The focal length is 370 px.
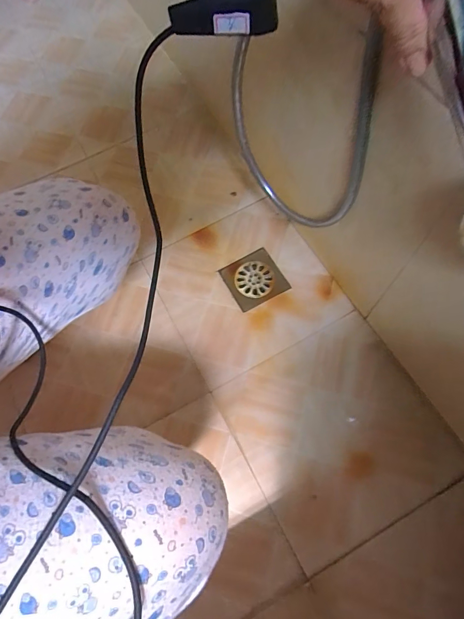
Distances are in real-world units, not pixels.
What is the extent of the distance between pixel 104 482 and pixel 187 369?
0.370 m

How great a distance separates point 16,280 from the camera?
0.380 meters

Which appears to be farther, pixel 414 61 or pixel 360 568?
pixel 360 568

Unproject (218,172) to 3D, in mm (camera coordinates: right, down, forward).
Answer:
(-29, -294, 802)

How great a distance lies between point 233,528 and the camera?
1.787 feet

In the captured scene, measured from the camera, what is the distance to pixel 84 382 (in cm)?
65.2

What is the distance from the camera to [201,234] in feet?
2.461

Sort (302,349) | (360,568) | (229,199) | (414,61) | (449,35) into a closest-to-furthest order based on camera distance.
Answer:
(449,35)
(414,61)
(360,568)
(302,349)
(229,199)

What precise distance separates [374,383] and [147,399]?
0.378 metres

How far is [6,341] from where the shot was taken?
1.295 ft

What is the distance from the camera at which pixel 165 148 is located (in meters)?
0.866

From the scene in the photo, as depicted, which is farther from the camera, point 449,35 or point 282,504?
point 282,504

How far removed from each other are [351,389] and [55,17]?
1198 mm

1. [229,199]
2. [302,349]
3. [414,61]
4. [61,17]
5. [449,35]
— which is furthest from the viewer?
[61,17]

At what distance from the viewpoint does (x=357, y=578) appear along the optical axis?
0.507m

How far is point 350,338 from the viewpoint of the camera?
64.7 cm

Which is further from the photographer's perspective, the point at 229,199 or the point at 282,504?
the point at 229,199

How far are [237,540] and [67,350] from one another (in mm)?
418

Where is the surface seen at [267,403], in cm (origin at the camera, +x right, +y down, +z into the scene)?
(5.9, 15.5, 61.4)

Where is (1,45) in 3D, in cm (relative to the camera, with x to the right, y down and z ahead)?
(-61.3, -70.2, 99.1)

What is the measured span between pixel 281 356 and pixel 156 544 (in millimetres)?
423

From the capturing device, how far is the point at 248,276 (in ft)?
2.323

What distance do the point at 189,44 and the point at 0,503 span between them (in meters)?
0.924
